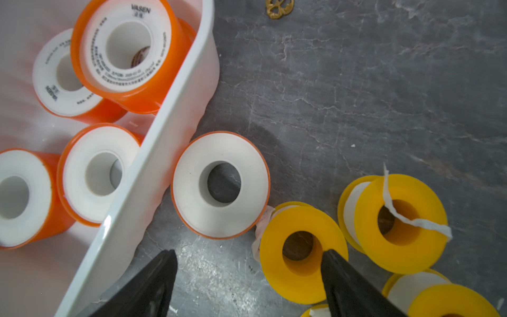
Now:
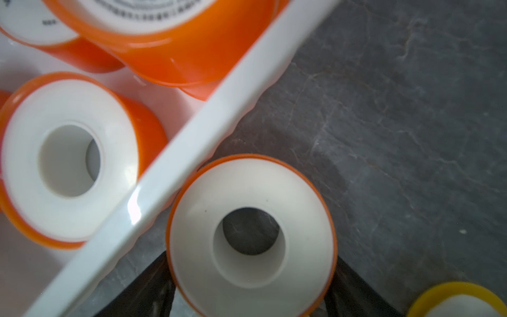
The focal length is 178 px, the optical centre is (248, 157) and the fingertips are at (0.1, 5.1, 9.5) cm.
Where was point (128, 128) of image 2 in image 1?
[134, 143]
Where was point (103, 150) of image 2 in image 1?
[122, 160]
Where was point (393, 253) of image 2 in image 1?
[316, 174]
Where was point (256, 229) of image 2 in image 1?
[229, 188]
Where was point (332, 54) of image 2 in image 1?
[244, 69]
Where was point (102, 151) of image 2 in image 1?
[121, 161]
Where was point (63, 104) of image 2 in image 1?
[96, 142]
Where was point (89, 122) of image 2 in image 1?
[111, 148]
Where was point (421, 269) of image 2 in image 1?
[337, 177]
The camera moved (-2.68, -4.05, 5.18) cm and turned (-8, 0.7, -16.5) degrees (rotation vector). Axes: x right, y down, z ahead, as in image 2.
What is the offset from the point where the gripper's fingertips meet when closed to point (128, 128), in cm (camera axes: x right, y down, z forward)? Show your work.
Same point in image 1: (134, 143)
Lens distortion: small
Without the rotation = (134, 143) rotated by (8, -0.7, 16.5) degrees = (140, 84)
Parallax in y = 84 − 128 = -44 px
Pixels from centre = 84 − 157 = -73 px
Depth = (focal length × move down − pixels from centre × move ahead) ÷ parallax = (178 × (-4.05) − (-73) × 5.18) ÷ (-44) = (-720.9 − (-378.14)) ÷ (-44) = -342.76 ÷ (-44) = 7.8 cm
Right of the camera = (x − centre x) × depth ÷ focal length = (128 − 248) × 7.8 ÷ 178 = -5.3 cm
Down from the camera = (y − centre y) × depth ÷ focal length = (128 − 157) × 7.8 ÷ 178 = -1.3 cm
Offset = (right, down, depth) − fingertips = (-5.3, -1.3, 7.8) − (0.1, 5.1, 9.5) = (-5.4, -6.4, -1.7) cm
Would the fingertips close on that exact spot? no
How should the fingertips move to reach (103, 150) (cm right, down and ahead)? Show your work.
Same point in image 1: (122, 160)
Lens distortion: small
Without the rotation = (122, 160) rotated by (8, -0.7, 16.5) degrees = (124, 98)
Parallax in y = 98 − 150 = -52 px
Pixels from centre = 98 − 157 = -59 px
Depth = (focal length × move down − pixels from centre × move ahead) ÷ parallax = (178 × (-4.05) − (-59) × 5.18) ÷ (-52) = (-720.9 − (-305.62)) ÷ (-52) = -415.28 ÷ (-52) = 8.0 cm
Right of the camera = (x − centre x) × depth ÷ focal length = (103 − 248) × 8.0 ÷ 178 = -6.5 cm
Down from the camera = (y − centre y) × depth ÷ focal length = (150 − 157) × 8.0 ÷ 178 = -0.3 cm
Offset = (right, down, depth) − fingertips = (-6.5, -0.3, 8.0) − (0.1, 5.1, 9.5) = (-6.6, -5.4, -1.5) cm
Would the fingertips close on that exact spot? no
